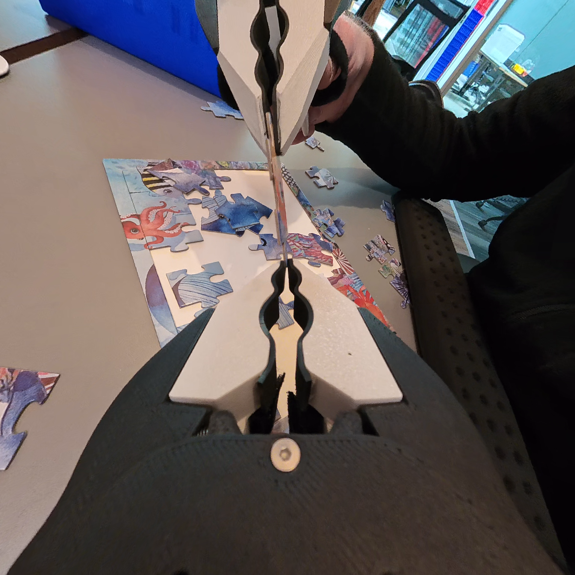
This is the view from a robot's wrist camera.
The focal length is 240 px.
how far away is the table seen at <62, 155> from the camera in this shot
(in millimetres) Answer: ~224 mm.
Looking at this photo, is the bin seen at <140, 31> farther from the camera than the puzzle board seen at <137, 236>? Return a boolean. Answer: True
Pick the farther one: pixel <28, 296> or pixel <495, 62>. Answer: Pixel <495, 62>.
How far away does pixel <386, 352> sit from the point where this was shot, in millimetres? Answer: ~76 mm.
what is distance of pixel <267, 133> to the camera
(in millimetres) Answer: ~123 mm.
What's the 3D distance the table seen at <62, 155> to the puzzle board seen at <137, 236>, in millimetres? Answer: ~111 mm.
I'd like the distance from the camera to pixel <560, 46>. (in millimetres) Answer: ~2912 mm.
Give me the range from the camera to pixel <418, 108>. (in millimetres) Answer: ~296 mm.
